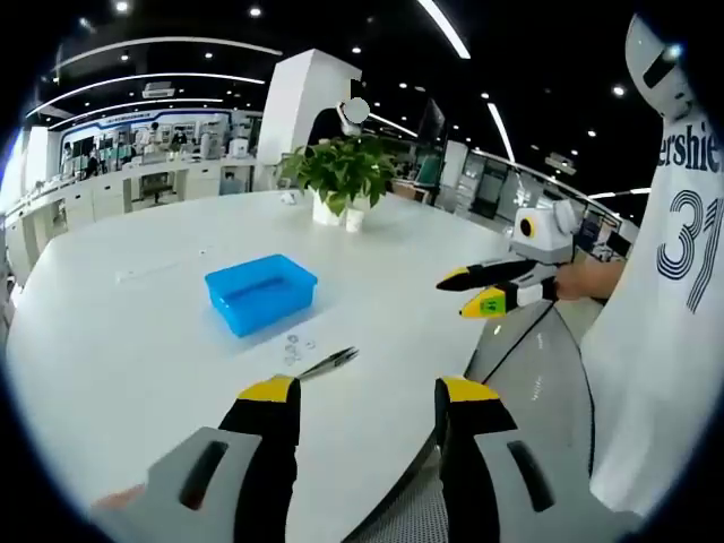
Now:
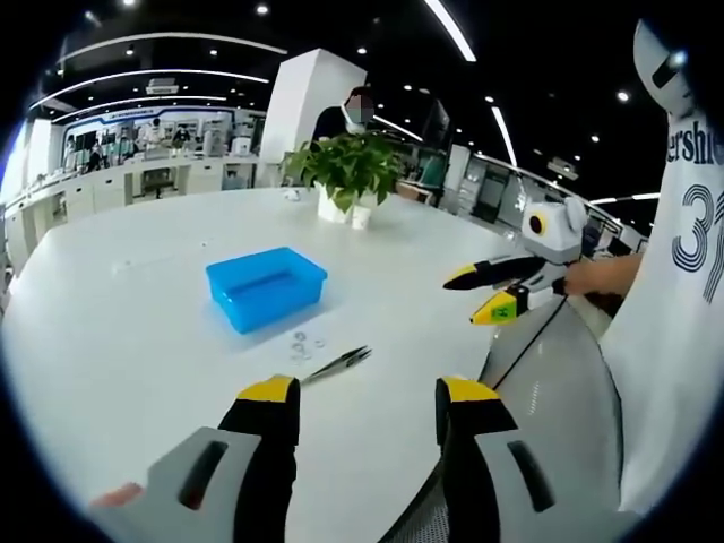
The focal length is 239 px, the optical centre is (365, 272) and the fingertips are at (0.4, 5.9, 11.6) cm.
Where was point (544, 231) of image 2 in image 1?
[534, 233]
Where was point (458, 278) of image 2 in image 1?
[451, 279]
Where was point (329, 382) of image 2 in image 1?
[319, 381]
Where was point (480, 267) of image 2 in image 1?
[472, 270]
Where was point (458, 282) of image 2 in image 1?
[451, 282]
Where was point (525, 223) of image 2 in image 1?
[516, 225]
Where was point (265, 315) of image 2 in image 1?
[261, 318]
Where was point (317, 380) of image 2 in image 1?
[307, 379]
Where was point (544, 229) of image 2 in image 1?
[534, 231]
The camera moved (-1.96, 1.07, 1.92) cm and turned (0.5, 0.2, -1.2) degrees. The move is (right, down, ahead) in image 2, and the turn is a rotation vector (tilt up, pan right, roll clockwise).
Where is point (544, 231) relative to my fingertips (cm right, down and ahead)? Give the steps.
In image 1: (534, 233)
Lens distortion: too large to triangulate
Depth ≈ 21.3 cm
Right of the camera ≈ 20.3 cm
Down from the camera ≈ -4.6 cm
Offset = (right, down, depth) - fingertips = (20.3, -4.6, 21.3) - (0.4, 5.9, 11.6) = (19.9, -10.5, 9.7) cm
If I closed now, would that point be between the fingertips? no
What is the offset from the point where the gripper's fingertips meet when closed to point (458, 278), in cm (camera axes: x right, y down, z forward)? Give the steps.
In image 1: (451, 279)
Lens distortion: too large to triangulate
Depth ≈ 27.7 cm
Right of the camera ≈ 11.4 cm
Down from the camera ≈ 0.8 cm
Offset = (right, down, depth) - fingertips = (11.4, 0.8, 27.7) - (0.4, 5.9, 11.6) = (11.0, -5.1, 16.1) cm
If I closed now, would that point be between the fingertips? no
